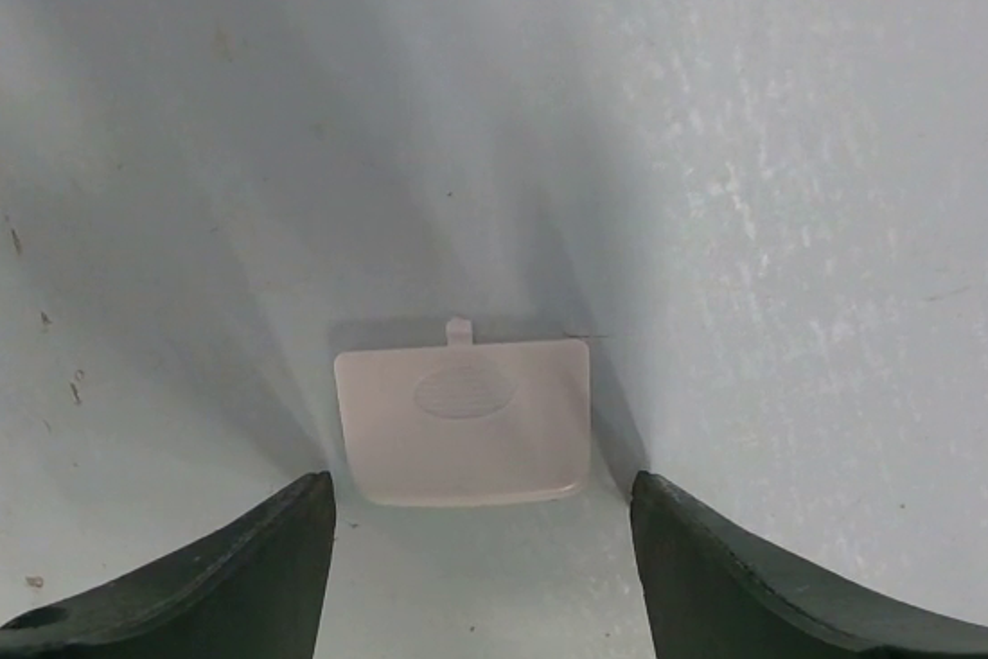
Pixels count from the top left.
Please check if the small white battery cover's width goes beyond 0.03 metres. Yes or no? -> Yes.
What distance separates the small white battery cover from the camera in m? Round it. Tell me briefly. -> Maybe 0.14 metres.
